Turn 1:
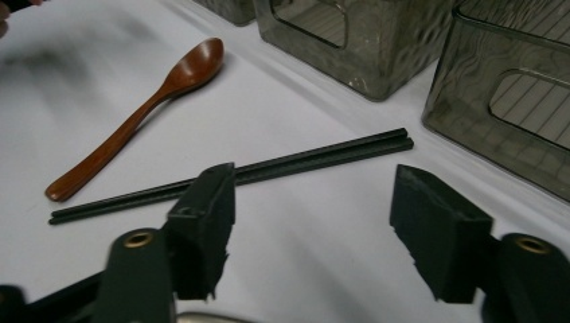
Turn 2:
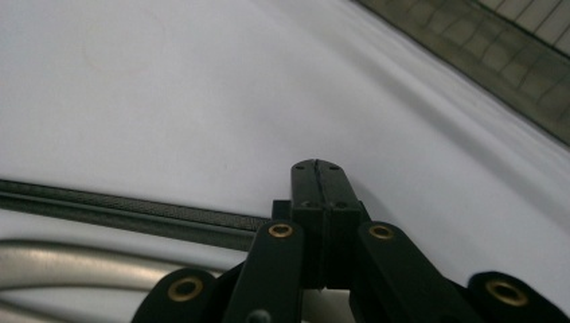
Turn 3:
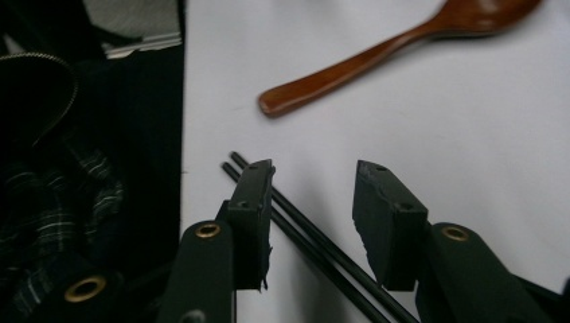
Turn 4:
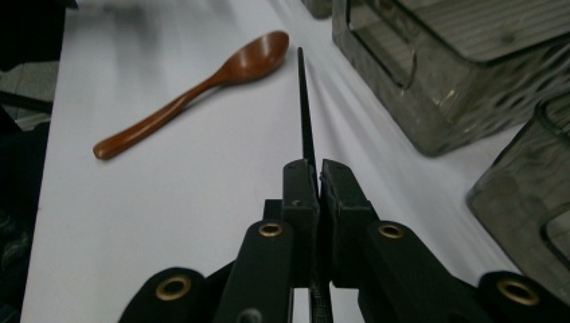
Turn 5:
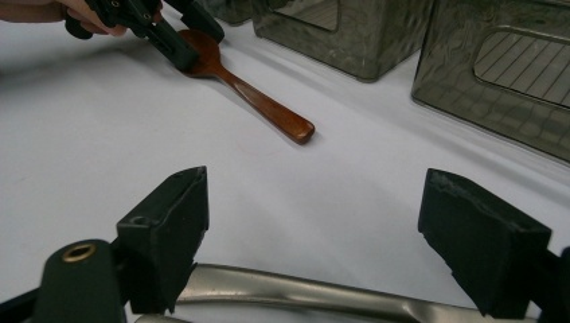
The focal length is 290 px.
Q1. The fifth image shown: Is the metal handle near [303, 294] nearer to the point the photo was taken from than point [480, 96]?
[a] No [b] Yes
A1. b

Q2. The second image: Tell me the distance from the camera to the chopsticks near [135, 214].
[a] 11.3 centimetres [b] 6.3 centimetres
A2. a

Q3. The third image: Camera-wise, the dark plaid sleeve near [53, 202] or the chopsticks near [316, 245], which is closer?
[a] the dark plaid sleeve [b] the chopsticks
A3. b

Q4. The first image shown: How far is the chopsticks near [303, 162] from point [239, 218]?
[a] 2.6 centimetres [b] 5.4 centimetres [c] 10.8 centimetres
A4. b

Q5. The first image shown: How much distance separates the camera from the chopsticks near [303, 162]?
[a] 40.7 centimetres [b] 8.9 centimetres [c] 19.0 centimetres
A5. c

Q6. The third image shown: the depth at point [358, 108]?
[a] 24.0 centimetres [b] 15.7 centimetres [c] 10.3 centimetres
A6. b

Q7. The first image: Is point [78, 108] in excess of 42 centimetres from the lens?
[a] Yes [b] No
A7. b

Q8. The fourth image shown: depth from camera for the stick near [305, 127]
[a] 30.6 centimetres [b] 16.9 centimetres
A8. b

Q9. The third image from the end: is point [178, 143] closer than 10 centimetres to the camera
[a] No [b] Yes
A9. a

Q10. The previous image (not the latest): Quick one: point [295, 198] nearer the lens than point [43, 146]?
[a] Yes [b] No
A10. a

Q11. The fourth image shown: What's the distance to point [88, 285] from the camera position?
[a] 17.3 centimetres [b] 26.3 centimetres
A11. a

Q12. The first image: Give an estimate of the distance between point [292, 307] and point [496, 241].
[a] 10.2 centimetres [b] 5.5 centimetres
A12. a

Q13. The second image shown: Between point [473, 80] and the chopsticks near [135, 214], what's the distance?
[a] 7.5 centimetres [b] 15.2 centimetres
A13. b

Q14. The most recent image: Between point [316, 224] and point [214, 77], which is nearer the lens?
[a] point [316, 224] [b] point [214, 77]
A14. a

